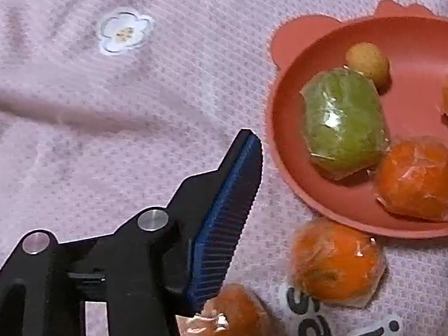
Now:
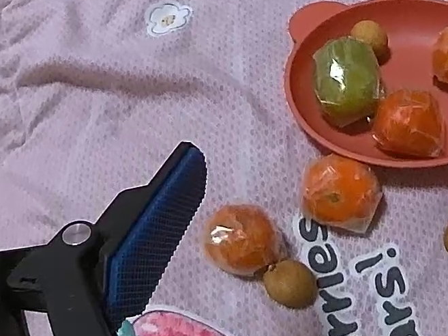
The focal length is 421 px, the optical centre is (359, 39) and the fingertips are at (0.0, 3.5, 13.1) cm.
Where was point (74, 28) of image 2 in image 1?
[15, 42]
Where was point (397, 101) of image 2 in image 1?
[407, 157]
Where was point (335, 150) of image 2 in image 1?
[330, 216]
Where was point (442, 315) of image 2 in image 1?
out of view
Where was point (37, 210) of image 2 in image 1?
out of view
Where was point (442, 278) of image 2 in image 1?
out of view
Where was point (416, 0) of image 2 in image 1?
[424, 17]
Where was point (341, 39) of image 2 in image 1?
[337, 71]
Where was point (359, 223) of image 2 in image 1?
[359, 299]
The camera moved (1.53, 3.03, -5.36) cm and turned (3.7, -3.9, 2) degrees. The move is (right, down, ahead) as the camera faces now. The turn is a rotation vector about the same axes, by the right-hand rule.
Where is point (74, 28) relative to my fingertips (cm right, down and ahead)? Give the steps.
Same point in image 1: (15, 42)
Lens distortion: too large to triangulate
Depth by eye ≈ 25.8 cm
Right of the camera ≈ -21.0 cm
Down from the camera ≈ -0.8 cm
Offset = (right, down, depth) − fingertips = (-21.0, -0.8, 25.8) − (0.0, 3.5, 13.1) = (-21.0, -4.3, 12.7) cm
Is that point where the fingertips would close? no
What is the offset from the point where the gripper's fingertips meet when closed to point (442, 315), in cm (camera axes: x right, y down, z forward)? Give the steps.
Same point in image 1: out of view, so can't triangulate
Depth by eye ≈ 19.1 cm
Right of the camera ≈ 4.5 cm
Down from the camera ≈ 15.1 cm
Offset = (right, down, depth) − fingertips = (4.5, 15.1, 19.1) − (0.0, 3.5, 13.1) = (4.5, 11.6, 6.0) cm
Is that point where the fingertips would close? no
